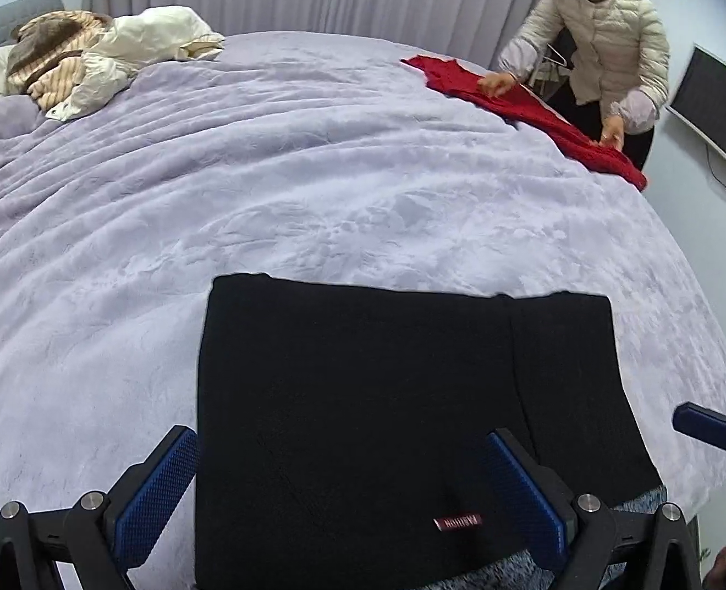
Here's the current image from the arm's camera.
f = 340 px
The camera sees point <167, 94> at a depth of 50.8 cm.
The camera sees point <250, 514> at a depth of 10.2 cm.
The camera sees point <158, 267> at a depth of 23.2 cm.
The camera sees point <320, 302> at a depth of 18.0 cm.
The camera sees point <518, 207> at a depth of 39.0 cm.
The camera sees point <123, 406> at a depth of 15.6 cm.
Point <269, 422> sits 13.1 cm from the camera.
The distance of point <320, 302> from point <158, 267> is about 14.9 cm.
